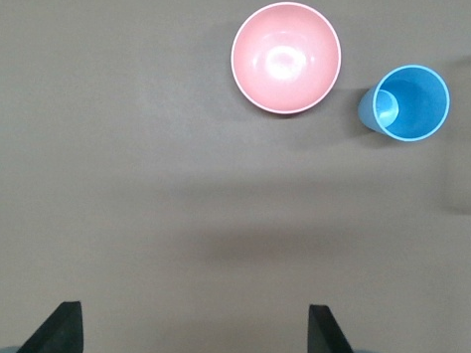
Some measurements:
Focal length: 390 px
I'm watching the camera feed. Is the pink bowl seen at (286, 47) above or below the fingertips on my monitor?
The pink bowl seen at (286, 47) appears above the fingertips in the image.

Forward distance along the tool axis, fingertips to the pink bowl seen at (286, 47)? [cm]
Around 36.3 centimetres forward.

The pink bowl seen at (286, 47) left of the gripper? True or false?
False.

